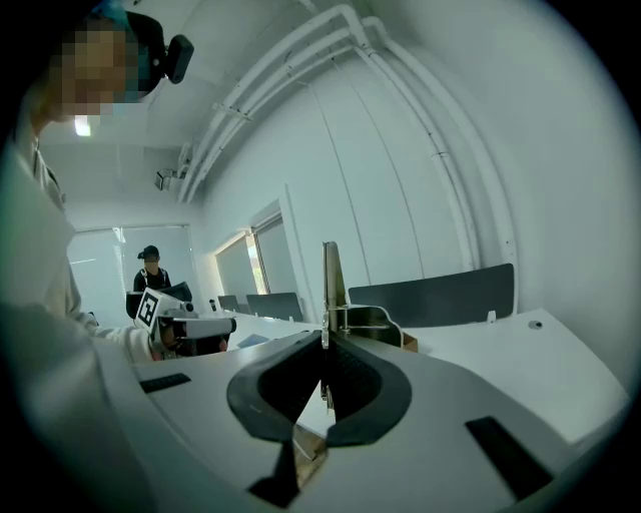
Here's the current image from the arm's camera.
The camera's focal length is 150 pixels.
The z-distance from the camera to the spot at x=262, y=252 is 65.6 in.
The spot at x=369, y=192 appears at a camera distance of 32.1 in.
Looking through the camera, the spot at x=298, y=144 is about 41.1 in away.
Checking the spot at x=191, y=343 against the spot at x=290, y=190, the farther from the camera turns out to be the spot at x=290, y=190.
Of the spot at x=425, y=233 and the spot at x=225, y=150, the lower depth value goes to the spot at x=425, y=233.
